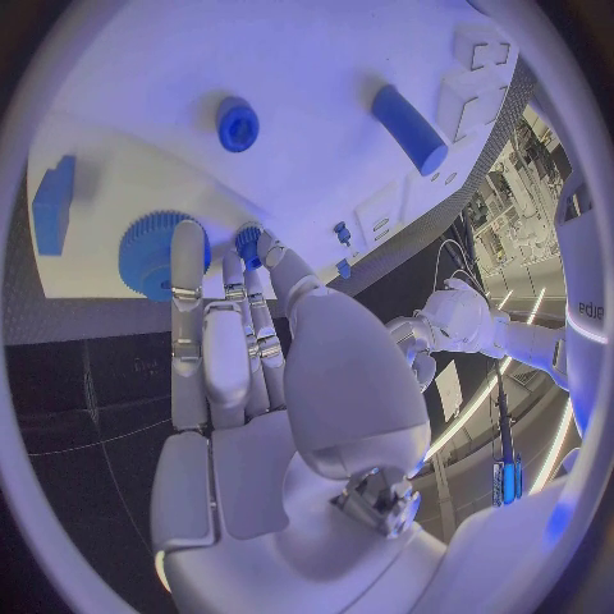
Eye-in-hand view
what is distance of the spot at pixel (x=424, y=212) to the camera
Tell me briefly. Approximately 25.2 cm.
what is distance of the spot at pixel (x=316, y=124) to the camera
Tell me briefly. Approximately 6.7 cm.
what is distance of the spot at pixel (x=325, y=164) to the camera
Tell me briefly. Approximately 9.1 cm.
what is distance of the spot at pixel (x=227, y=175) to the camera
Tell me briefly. Approximately 6.8 cm.
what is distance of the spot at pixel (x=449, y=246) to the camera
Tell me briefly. Approximately 57.0 cm.
